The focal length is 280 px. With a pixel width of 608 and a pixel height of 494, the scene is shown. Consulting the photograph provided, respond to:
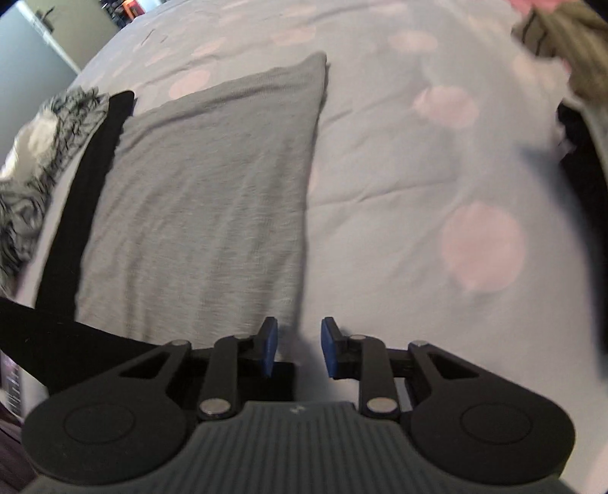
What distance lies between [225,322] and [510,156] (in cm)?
27.6

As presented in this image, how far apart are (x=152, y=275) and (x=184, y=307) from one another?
0.169ft

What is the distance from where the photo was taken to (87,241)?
0.276 metres

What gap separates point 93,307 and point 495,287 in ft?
1.195

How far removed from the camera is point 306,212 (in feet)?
0.716

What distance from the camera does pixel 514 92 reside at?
8.24 inches

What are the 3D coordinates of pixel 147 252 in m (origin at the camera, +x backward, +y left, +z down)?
(-0.244, 0.145, -0.004)

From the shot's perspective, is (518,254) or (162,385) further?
(518,254)

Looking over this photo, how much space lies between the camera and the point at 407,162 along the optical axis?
0.695 ft

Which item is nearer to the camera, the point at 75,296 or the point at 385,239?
the point at 385,239

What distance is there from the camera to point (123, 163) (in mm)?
309

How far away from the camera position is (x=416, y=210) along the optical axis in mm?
196

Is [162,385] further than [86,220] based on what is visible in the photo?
No

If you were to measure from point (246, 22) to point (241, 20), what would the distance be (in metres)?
0.034

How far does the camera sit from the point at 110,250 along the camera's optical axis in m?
0.258

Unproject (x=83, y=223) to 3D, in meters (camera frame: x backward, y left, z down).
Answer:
(-0.289, 0.280, -0.043)

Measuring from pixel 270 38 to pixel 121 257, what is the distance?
14.99 inches

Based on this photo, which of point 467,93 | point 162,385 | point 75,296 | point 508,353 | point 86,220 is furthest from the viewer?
point 86,220

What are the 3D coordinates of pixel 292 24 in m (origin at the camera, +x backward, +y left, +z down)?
(-0.356, 0.012, -0.385)

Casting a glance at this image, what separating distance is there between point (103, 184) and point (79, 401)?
36.0cm

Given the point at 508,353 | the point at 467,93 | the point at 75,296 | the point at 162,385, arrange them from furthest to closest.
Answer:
the point at 75,296 > the point at 467,93 > the point at 508,353 > the point at 162,385

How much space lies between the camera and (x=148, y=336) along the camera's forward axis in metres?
0.214

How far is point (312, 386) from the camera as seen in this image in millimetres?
170
